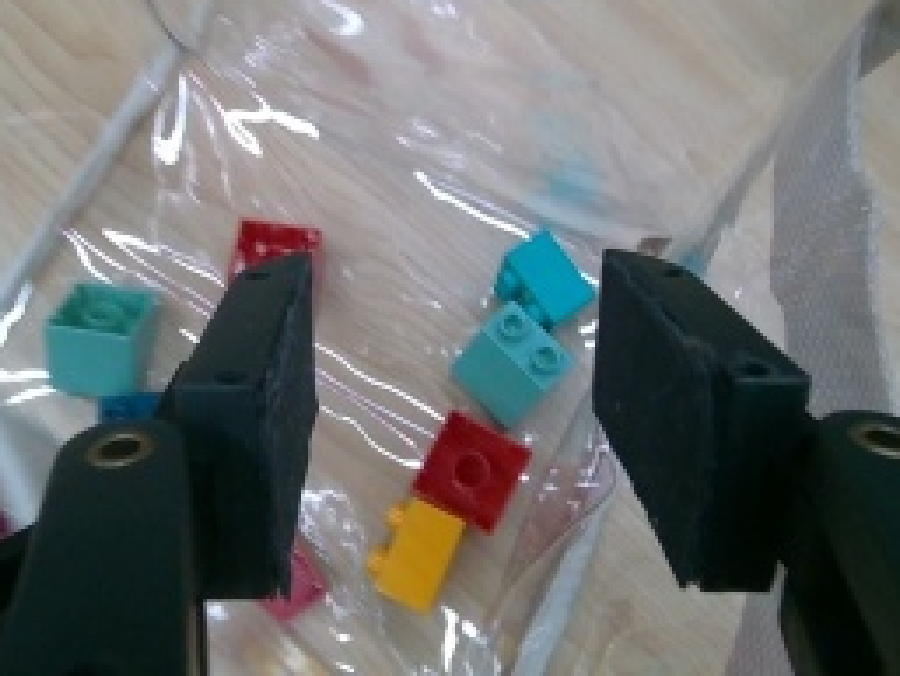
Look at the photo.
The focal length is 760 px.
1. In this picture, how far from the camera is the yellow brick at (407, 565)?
242 mm.
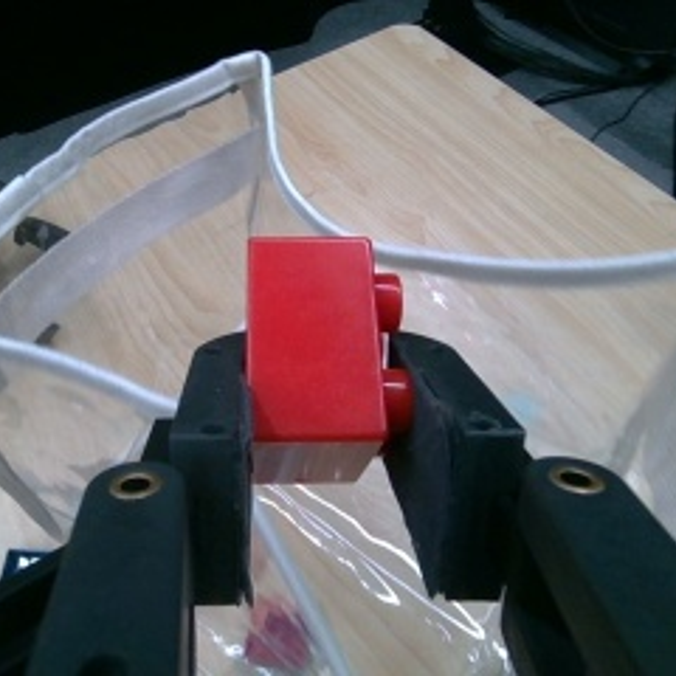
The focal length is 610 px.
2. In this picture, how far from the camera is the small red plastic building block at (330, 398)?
94 mm.
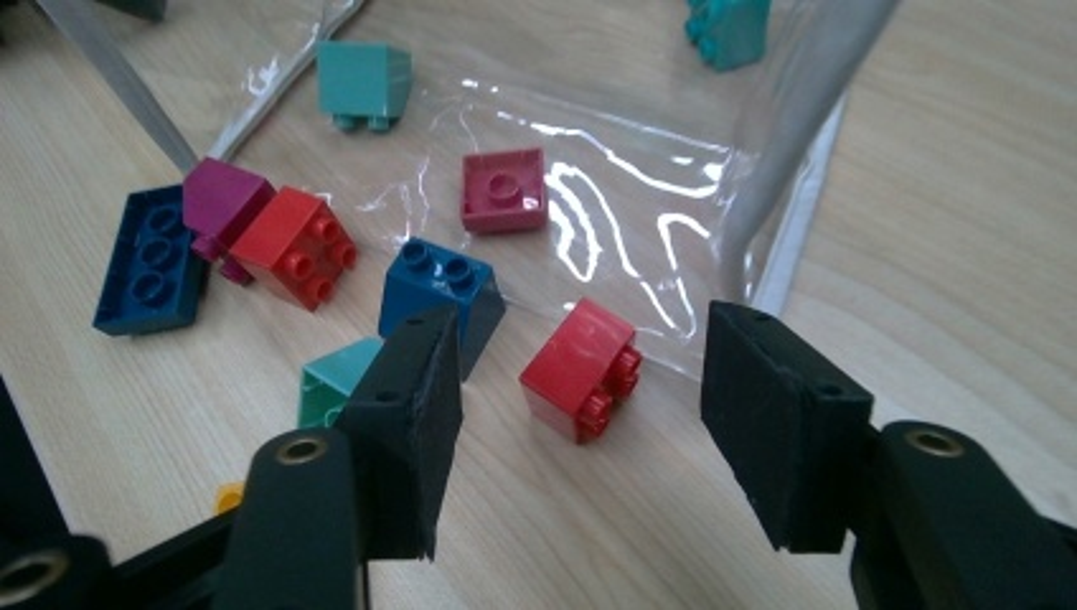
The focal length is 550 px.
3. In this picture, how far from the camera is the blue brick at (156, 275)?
210 mm.
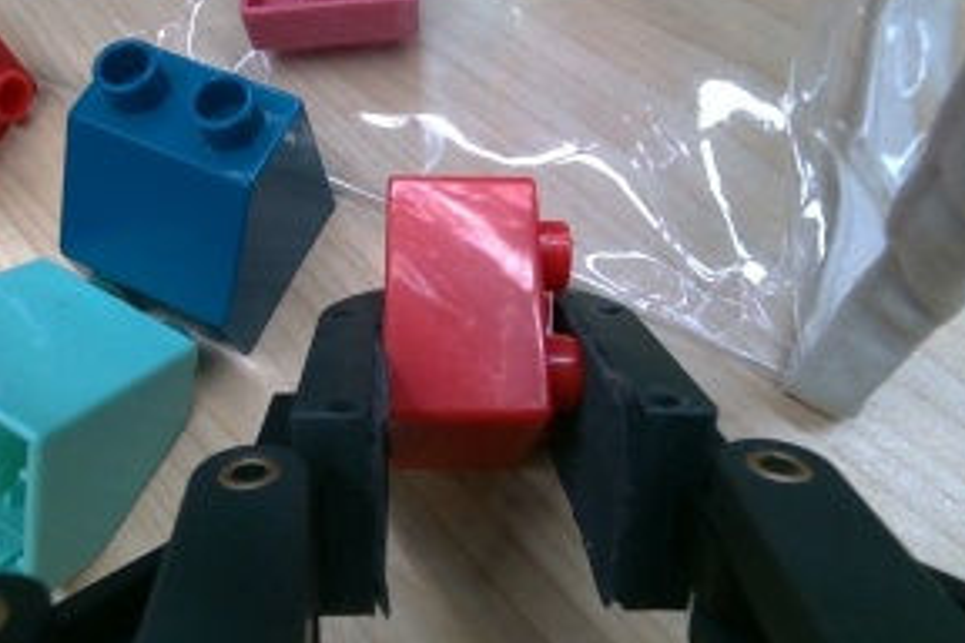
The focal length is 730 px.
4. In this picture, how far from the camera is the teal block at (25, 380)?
90 mm.
